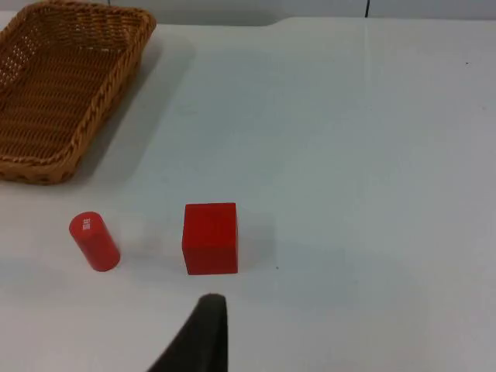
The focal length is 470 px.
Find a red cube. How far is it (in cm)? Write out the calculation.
Position in the image: (210, 237)
Edge pixels: (210, 203), (210, 274)
Size in the image = 274 - 203 = 71 px
Physical size: about 6.7 cm
Depth = focal length * physical size / size in the image = 470 * 6.7 / 71 = 44.4 cm
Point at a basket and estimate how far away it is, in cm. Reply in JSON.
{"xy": [46, 167], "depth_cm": 48.1}
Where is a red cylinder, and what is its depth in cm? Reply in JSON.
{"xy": [94, 242], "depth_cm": 41.2}
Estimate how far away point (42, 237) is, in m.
0.478
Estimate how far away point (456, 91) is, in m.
0.595
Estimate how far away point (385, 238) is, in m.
0.459
